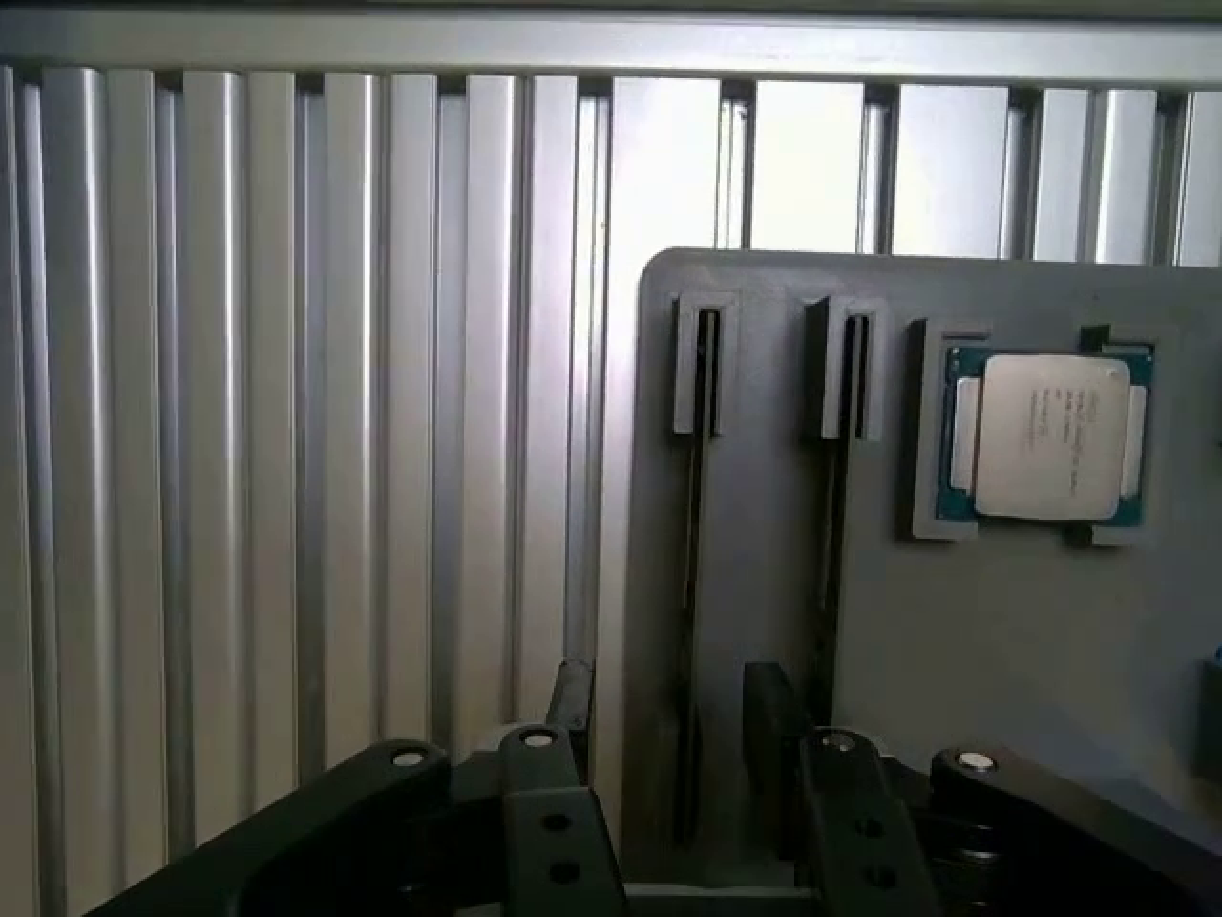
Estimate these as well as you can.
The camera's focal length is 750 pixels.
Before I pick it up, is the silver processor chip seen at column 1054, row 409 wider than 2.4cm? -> yes
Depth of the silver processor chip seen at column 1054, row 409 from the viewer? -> 18.9cm
